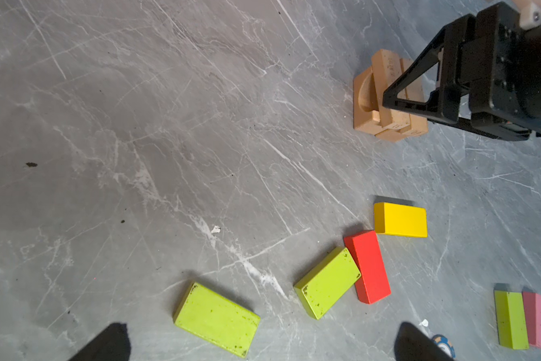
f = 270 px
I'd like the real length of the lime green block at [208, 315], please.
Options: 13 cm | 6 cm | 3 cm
6 cm
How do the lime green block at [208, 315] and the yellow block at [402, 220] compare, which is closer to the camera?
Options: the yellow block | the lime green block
the lime green block
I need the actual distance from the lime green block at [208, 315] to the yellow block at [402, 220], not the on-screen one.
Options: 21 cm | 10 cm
21 cm
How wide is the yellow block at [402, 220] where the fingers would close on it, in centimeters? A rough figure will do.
3 cm
